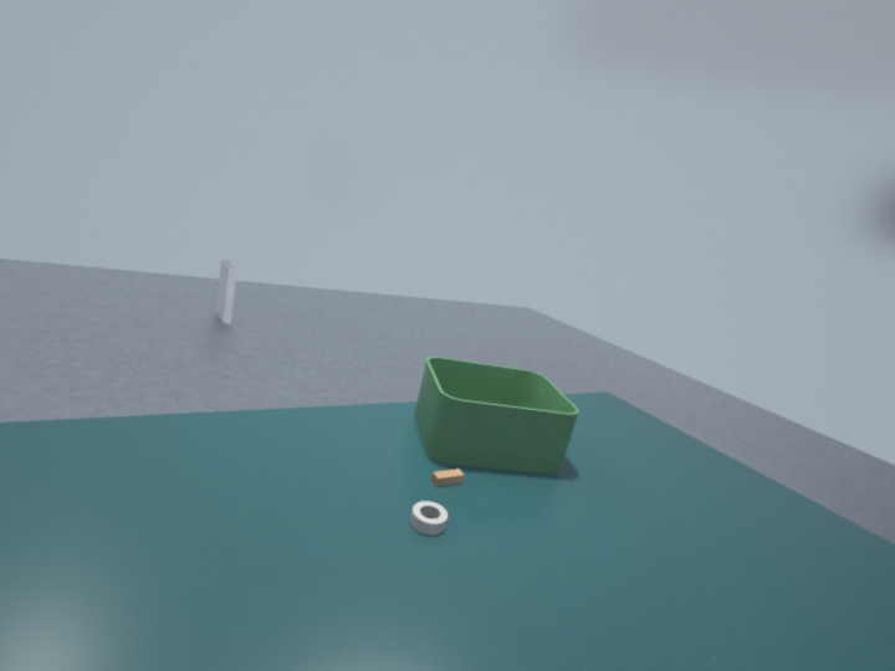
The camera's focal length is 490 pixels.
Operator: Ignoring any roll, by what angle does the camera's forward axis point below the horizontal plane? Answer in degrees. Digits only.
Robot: 15
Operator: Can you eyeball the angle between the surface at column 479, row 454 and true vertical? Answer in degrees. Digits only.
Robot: 0
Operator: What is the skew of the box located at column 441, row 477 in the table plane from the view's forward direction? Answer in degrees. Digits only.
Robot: 56
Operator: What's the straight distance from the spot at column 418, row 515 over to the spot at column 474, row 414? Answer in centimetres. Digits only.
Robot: 23.3
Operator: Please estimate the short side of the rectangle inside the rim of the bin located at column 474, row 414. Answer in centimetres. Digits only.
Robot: 22.6
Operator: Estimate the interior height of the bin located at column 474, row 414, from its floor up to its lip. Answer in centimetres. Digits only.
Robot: 12.6
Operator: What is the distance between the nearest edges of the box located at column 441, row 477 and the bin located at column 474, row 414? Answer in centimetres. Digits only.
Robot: 4.1
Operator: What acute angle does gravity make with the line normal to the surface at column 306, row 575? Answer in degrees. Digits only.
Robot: 0
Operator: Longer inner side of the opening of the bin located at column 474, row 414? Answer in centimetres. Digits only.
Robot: 27.8
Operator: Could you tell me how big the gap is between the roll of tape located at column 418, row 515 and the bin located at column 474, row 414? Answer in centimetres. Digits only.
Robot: 15.9
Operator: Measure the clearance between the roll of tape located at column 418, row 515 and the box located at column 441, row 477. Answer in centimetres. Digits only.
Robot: 7.5
